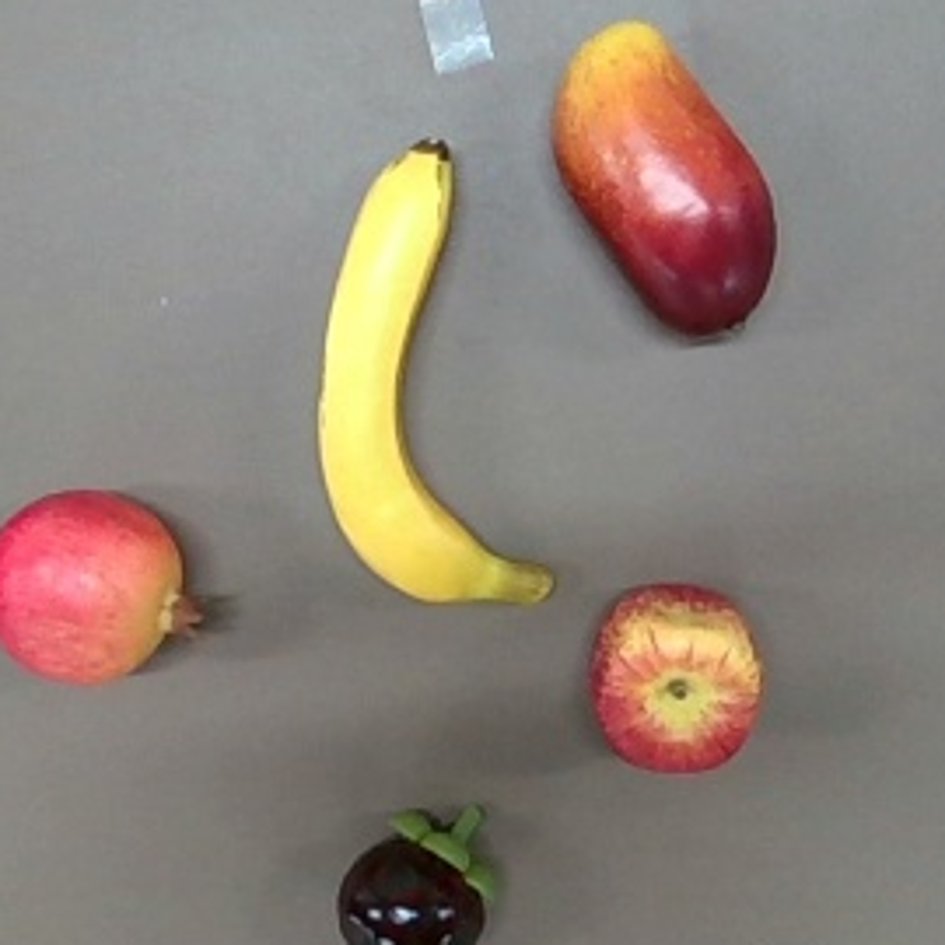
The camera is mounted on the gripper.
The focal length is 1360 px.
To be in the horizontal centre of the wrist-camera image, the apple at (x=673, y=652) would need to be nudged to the left.
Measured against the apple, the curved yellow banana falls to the left in the image.
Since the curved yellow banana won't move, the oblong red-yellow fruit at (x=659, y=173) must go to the left in the image to meet it.
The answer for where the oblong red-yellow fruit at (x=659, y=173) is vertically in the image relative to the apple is up.
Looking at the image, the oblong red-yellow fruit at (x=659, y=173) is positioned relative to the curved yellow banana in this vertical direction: up.
